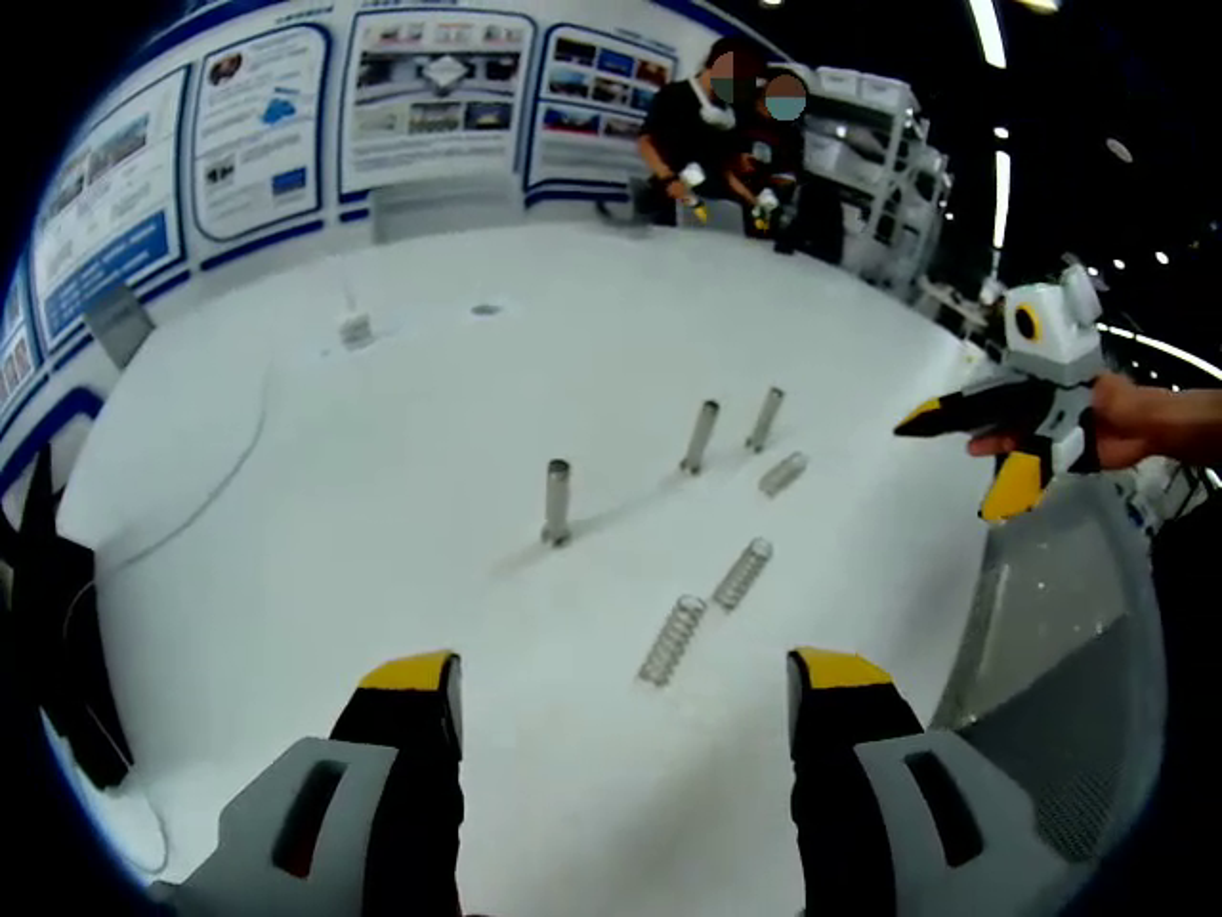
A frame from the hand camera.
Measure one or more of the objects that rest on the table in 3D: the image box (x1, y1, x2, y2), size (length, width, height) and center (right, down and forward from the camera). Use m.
1. metal cylindrical rod: [542, 460, 571, 546]; [0.014, 0.010, 0.058]; [-0.028, 0.027, 0.216] m

